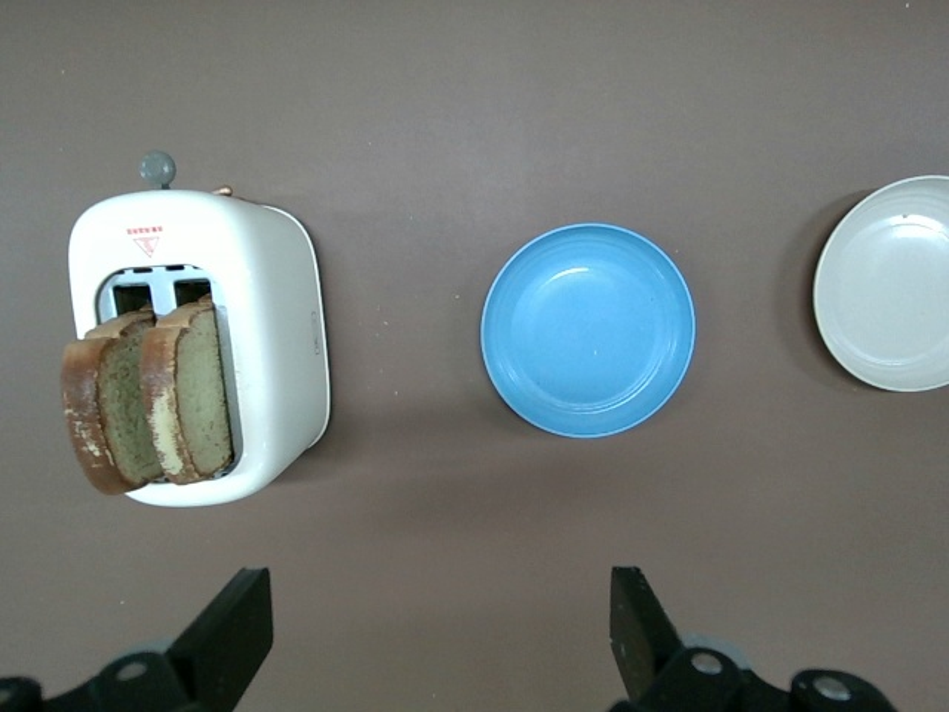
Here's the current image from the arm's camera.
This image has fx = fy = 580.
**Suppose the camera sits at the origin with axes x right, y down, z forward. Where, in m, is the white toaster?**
(-0.147, -0.009, 0.412)

